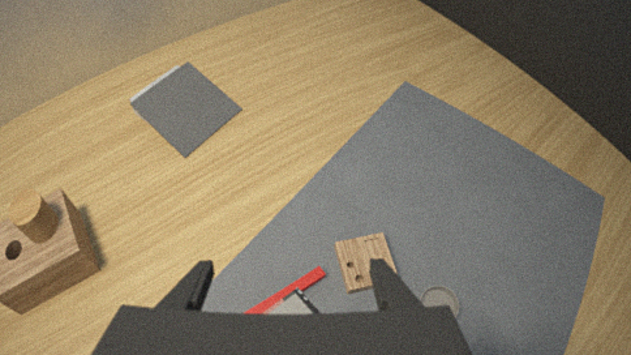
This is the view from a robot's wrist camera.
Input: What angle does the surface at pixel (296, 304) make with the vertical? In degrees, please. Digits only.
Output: 90
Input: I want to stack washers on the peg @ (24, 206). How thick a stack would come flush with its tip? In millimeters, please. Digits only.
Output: 47
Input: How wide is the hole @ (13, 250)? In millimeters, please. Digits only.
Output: 30
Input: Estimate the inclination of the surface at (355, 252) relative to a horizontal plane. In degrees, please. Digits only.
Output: 0
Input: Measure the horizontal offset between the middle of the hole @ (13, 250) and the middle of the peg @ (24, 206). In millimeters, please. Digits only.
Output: 55
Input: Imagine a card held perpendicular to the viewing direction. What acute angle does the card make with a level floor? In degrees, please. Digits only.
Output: 35
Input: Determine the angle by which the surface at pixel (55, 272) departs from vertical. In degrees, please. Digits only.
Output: 1
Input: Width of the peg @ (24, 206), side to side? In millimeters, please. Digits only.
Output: 51
